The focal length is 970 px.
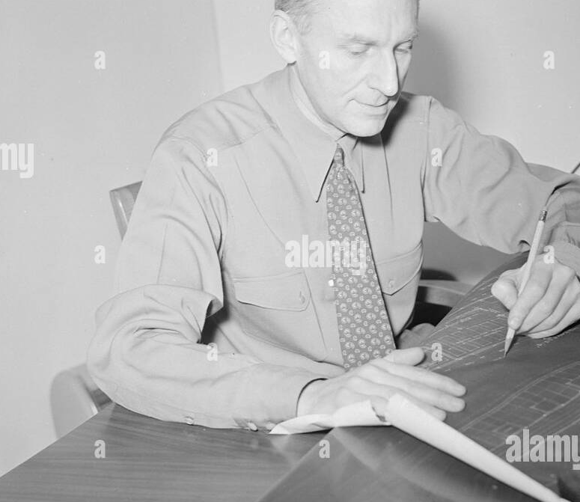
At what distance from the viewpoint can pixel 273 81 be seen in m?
1.68

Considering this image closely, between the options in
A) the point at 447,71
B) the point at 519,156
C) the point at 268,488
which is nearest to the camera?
the point at 268,488

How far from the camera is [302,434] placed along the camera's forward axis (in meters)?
1.12

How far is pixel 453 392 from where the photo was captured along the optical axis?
1.09 meters

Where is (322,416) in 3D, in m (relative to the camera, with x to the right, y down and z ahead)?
(0.04, 0.19, 1.08)

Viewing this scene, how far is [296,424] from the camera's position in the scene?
1.11 meters

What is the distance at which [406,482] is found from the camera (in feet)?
3.05

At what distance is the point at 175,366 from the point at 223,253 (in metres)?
0.42

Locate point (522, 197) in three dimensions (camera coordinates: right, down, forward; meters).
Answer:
(0.44, -0.10, 1.81)

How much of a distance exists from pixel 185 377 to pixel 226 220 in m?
0.44

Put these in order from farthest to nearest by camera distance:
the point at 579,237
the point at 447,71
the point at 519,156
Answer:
the point at 447,71 > the point at 519,156 > the point at 579,237

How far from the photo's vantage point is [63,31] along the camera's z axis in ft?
6.44

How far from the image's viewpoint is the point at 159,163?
5.04 ft

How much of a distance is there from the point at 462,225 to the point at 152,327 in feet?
2.63

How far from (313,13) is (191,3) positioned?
1.05 meters

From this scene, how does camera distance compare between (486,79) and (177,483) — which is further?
(486,79)

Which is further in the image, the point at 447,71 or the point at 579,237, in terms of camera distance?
the point at 447,71

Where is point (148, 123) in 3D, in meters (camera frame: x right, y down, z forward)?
(-0.32, -0.29, 2.24)

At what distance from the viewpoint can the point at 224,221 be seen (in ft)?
5.22

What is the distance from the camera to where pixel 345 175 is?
1659mm

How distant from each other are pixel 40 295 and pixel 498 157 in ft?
3.06

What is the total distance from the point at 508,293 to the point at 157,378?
1.61ft

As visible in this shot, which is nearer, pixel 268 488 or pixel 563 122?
pixel 268 488
